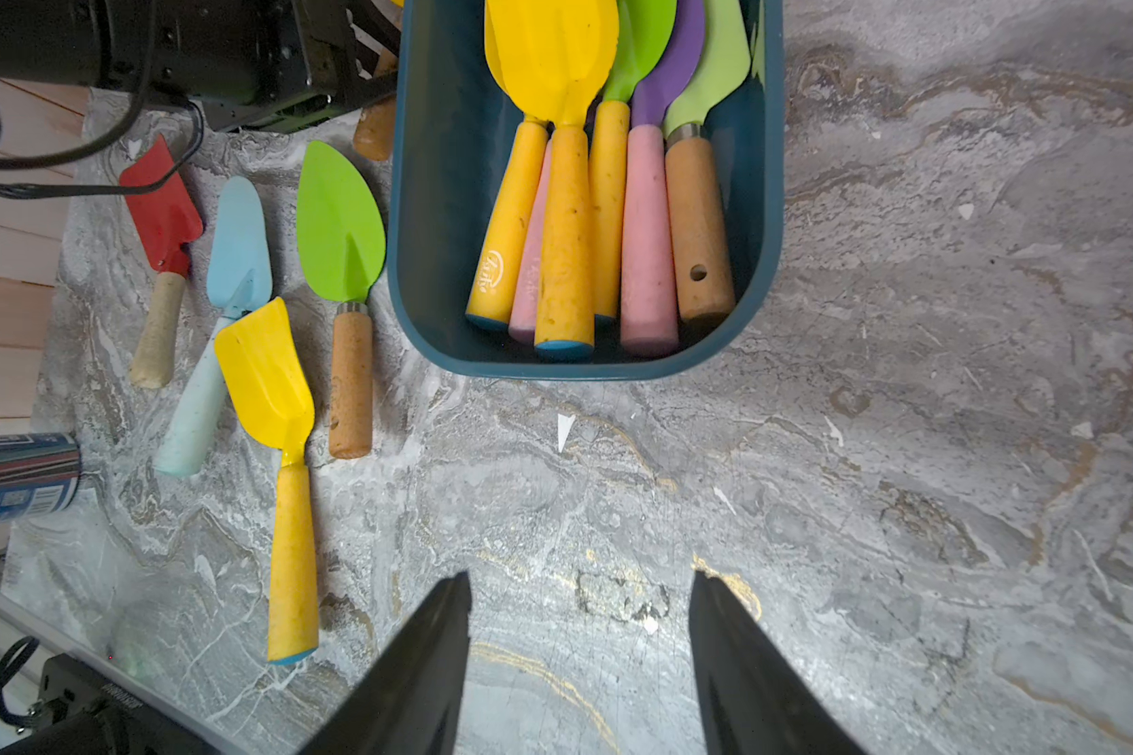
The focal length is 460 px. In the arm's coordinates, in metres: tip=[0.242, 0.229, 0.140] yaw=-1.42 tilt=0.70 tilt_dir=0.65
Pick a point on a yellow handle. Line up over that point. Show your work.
Yellow handle: pixel (268, 370)
Spot straight below the gripper: (689, 496)
Gap right in the image ≈ -0.266 m
Gap up in the image ≈ 0.060 m
Image right, in the arm's axes = (cos(yaw), sin(yaw)) = (cos(-1.42), sin(-1.42)) = (0.150, -0.989)
Image up, in the arm's axes = (-sin(yaw), cos(yaw)) = (0.989, 0.150)
Move = gap right · image right + gap up · image up = -0.266 · (0.150, -0.989) + 0.060 · (0.989, 0.150) = (0.019, 0.272) m
Target = tip + move = (0.242, 0.229) + (0.019, 0.272) = (0.261, 0.501) m
Distance to move = √(0.019² + 0.272²) = 0.273 m
Already lined up (within 0.02 m)? 0.273 ≥ 0.02, so no
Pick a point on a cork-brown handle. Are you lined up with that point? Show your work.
Cork-brown handle: pixel (352, 389)
Spot straight below the gripper: (689, 496)
Gap right in the image ≈ -0.182 m
Gap up in the image ≈ 0.047 m
Image right, in the arm's axes = (cos(yaw), sin(yaw)) = (cos(-1.42), sin(-1.42)) = (0.150, -0.989)
Image up, in the arm's axes = (-sin(yaw), cos(yaw)) = (0.989, 0.150)
Move = gap right · image right + gap up · image up = -0.182 · (0.150, -0.989) + 0.047 · (0.989, 0.150) = (0.019, 0.187) m
Target = tip + move = (0.242, 0.229) + (0.019, 0.187) = (0.261, 0.416) m
Distance to move = √(0.019² + 0.187²) = 0.188 m
Lined up (within 0.02 m)? 0.188 ≥ 0.02, so no
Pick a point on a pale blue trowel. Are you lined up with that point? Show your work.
Pale blue trowel: pixel (239, 251)
Spot straight below the gripper: (689, 496)
Gap right in the image ≈ -0.315 m
Gap up in the image ≈ 0.142 m
Image right, in the arm's axes = (cos(yaw), sin(yaw)) = (cos(-1.42), sin(-1.42)) = (0.150, -0.989)
Image up, in the arm's axes = (-sin(yaw), cos(yaw)) = (0.989, 0.150)
Move = gap right · image right + gap up · image up = -0.315 · (0.150, -0.989) + 0.142 · (0.989, 0.150) = (0.093, 0.333) m
Target = tip + move = (0.242, 0.229) + (0.093, 0.333) = (0.335, 0.562) m
Distance to move = √(0.093² + 0.333²) = 0.346 m
Lined up (within 0.02 m)? 0.346 ≥ 0.02, so no
